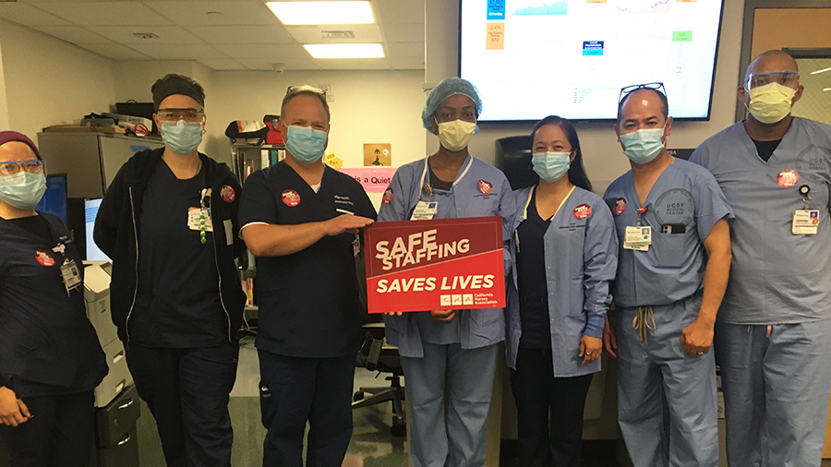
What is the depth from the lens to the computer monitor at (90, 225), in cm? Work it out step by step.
Edge pixels: (96, 198), (98, 260)
Real size across the line of sight ~ 38.0 cm
Apparent size = sqrt((98 - 96)**2 + (260 - 198)**2) = 62 px
Focal length ~ 460 px
Depth = focal length * real size / apparent size = 460 * 38.0 / 62 = 281.9 cm
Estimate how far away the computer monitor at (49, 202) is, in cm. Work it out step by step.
Edge pixels: (63, 173), (63, 222)
Real size across the line of sight ~ 28.5 cm
Apparent size = 222 - 173 = 49 px
Depth = focal length * real size / apparent size = 460 * 28.5 / 49 = 267.6 cm
